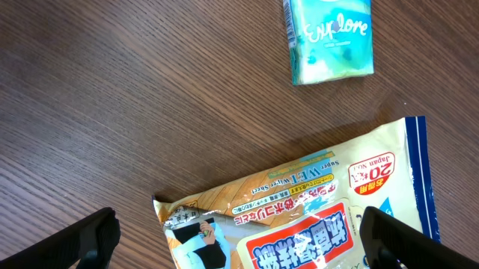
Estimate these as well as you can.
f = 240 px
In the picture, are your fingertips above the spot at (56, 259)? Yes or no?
Yes.
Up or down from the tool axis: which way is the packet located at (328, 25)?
The gripper should go up.
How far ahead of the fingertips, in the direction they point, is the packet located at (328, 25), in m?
0.101 m ahead.
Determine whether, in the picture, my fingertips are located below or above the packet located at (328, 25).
The fingertips appear below the packet located at (328, 25) in the picture.
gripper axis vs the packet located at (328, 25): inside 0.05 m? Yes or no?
No.
